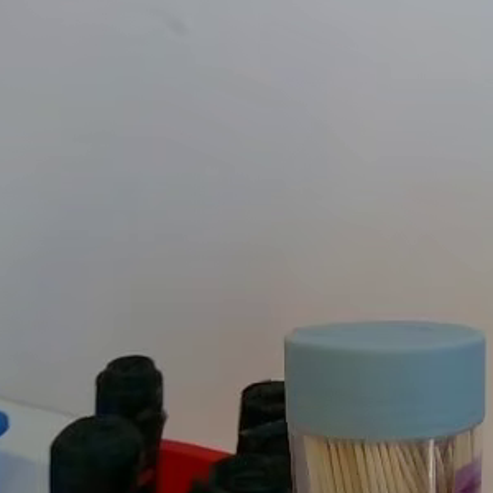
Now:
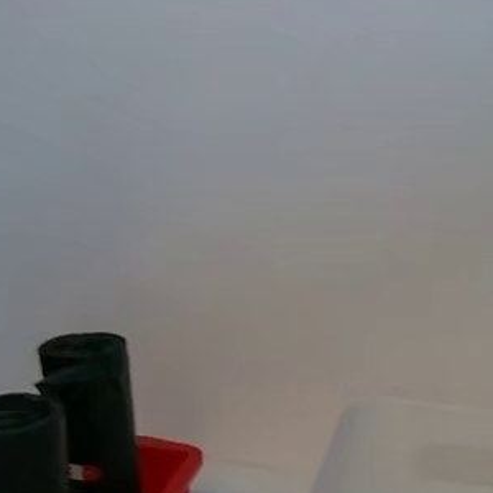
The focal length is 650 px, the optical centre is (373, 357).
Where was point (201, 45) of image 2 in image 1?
[387, 102]
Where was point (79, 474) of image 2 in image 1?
out of view
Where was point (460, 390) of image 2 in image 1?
out of view
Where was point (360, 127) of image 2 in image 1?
out of view
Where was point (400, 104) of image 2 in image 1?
out of view
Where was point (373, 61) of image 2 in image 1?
out of view
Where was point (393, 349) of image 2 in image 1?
out of view
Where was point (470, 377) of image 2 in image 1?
out of view
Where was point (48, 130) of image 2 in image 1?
[219, 161]
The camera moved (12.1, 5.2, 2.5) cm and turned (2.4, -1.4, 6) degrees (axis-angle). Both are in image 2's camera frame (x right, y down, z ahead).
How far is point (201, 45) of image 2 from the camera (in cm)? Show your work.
Same point in image 1: (387, 102)
Lens distortion: small
With the camera's turn undone = (387, 102) rotated by (-2.4, 1.4, -6) degrees = (378, 132)
Shift in x = 378 - 201 = 177 px
Pixels from centre = 378 - 373 = 5 px
Depth = (focal length × move right - pixels from centre × move ahead) / shift = (650 × 12.1 - 5 × 2.5) / 177 = (7865 - 12.5) / 177 = 7852.5 / 177 = 44.4 cm
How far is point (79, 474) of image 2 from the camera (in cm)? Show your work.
Same point in image 1: out of view, so can't triangulate
Estimated depth ≈ 37.4 cm
